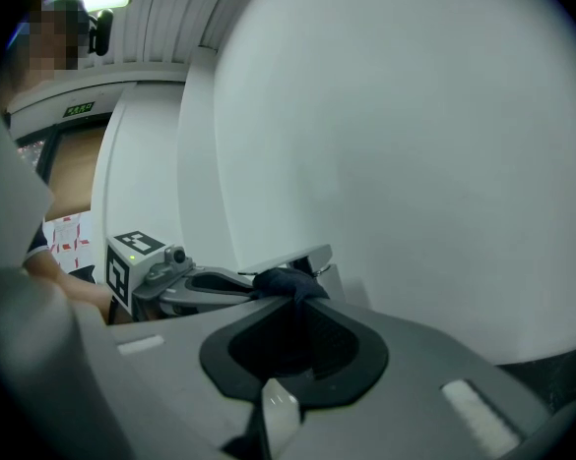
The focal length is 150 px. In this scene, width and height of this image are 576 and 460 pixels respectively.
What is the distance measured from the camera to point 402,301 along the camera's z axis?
144 millimetres

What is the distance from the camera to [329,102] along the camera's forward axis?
17.4cm

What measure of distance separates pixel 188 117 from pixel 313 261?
98.8 cm

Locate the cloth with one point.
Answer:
[288,283]

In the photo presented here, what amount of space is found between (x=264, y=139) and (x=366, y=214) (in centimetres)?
29.8

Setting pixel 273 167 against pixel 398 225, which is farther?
pixel 273 167

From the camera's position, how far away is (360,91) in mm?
134

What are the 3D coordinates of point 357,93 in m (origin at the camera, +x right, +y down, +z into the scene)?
(0.089, -0.178, 0.138)

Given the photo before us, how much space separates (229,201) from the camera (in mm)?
572

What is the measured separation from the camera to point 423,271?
0.12 metres

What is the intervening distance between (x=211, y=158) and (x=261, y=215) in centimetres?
51.3

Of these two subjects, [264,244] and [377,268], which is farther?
[264,244]

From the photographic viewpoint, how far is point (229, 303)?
0.452 feet

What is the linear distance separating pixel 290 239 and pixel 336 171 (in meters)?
0.16

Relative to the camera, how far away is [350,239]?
195 millimetres

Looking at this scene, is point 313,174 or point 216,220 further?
point 216,220

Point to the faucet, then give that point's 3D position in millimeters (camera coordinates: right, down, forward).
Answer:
[314, 260], at (26, 31, 145)

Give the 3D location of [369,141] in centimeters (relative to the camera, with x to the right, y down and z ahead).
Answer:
(9.8, -10.8, 14.7)

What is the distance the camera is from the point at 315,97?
0.624ft
